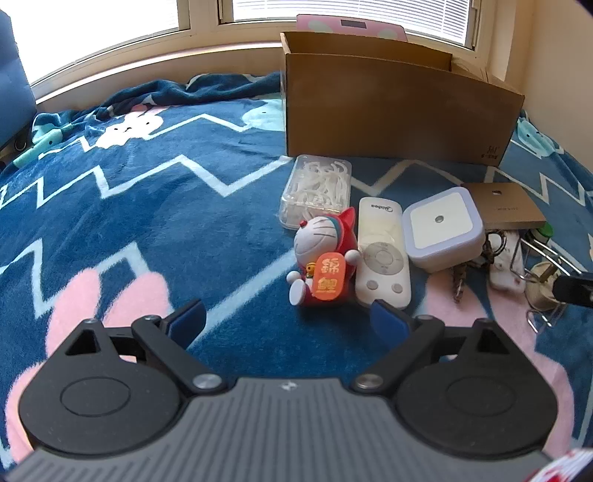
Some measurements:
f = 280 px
Q1. Pixel 374,169 is how far from the camera? A rough figure will do.
A1. 0.31 m

Q2. Which has the larger depth value, the white remote near 382,256 or pixel 106,92?
A2. pixel 106,92

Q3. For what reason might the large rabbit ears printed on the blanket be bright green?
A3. They are pink, not green

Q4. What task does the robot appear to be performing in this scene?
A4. Possibly picking up small objects

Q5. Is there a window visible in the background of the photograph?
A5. Yes, there is

Q6. distance from camera to the square night light near 443,230? A rough figure will do.
A6. 0.19 m

Q7. How much distance separates the camera from the cardboard box near 400,115? A rough figure will do.
A7. 0.28 m

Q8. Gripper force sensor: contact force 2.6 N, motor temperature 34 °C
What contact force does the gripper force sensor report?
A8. The gripper force sensor reports a contact force of 2.6 N.

